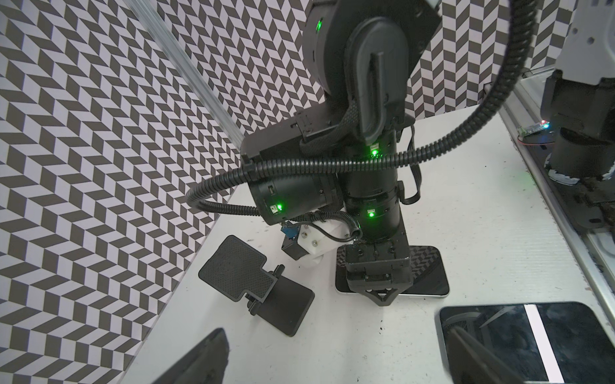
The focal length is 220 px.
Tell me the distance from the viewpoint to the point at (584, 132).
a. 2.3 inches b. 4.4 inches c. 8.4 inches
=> c
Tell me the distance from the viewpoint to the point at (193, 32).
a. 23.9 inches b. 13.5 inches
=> a
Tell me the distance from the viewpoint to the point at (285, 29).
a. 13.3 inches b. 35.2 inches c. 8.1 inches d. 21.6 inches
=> d
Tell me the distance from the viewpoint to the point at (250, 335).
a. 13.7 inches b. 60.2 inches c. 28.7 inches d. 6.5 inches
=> a
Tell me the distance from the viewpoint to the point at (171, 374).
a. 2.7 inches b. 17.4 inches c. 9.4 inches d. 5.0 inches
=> a
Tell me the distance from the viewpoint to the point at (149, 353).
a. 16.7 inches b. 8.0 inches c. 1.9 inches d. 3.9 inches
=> a
